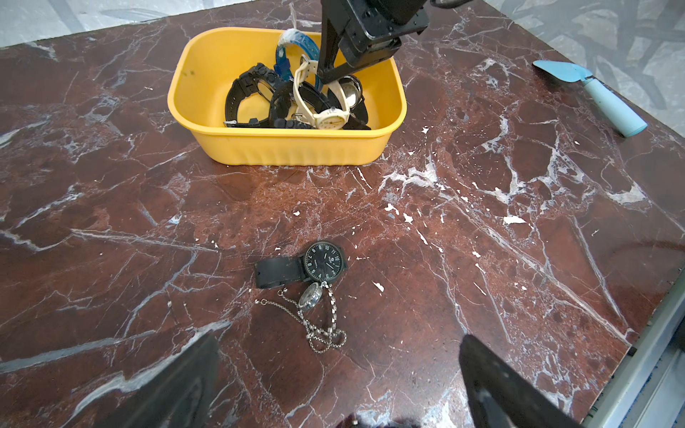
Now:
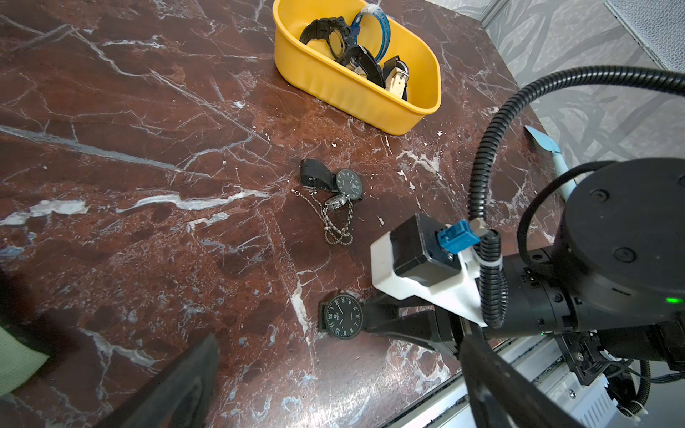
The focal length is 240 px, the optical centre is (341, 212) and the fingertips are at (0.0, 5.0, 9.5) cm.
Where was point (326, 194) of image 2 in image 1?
[300, 286]
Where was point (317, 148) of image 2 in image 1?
[277, 227]
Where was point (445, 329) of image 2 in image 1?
out of view
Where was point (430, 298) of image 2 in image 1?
out of view
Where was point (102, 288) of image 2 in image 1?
out of view
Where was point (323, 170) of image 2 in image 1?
[283, 264]
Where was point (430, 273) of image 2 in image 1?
out of view
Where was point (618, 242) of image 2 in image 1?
out of view
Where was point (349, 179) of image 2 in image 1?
[322, 253]
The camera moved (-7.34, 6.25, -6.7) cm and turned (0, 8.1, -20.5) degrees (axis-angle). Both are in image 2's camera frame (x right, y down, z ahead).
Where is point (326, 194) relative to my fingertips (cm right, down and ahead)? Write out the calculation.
Same point in image 1: (300, 286)
Lens distortion: small
With the camera's turn undone = (300, 286) rotated by (0, -8.1, 20.5) degrees = (240, 263)
Parallax in x = 240 - 326 = -86 px
Pixels from centre = 240 - 341 = -101 px
Depth = (focal length × move right - pixels from centre × move ahead) / parallax = (240 × (-7.34) - (-101) × (-6.7)) / (-86) = (-1761.6 - 676.7) / (-86) = -2438.3 / (-86) = 28.4 cm
Right of the camera ≈ -1.8 cm
Down from the camera ≈ -1.9 cm
Offset = (right, down, depth) - fingertips = (-1.8, -1.9, 28.4) - (0.0, 5.0, 9.5) = (-1.8, -6.9, 18.9) cm
Would closing now pinch that exact spot? no
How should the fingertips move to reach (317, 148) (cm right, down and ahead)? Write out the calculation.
Same point in image 1: (277, 227)
Lens distortion: small
With the camera's turn undone = (277, 227) rotated by (0, -8.1, 20.5) degrees = (238, 197)
Parallax in x = 238 - 317 = -79 px
Pixels from centre = 238 - 341 = -103 px
Depth = (focal length × move right - pixels from centre × move ahead) / parallax = (240 × (-7.34) - (-103) × (-6.7)) / (-79) = (-1761.6 - 690.1) / (-79) = -2451.7 / (-79) = 31.0 cm
Right of the camera ≈ -3.0 cm
Down from the camera ≈ -7.8 cm
Offset = (right, down, depth) - fingertips = (-3.0, -7.8, 31.0) - (0.0, 5.0, 9.5) = (-3.0, -12.8, 21.5) cm
Would closing now pinch that exact spot? no
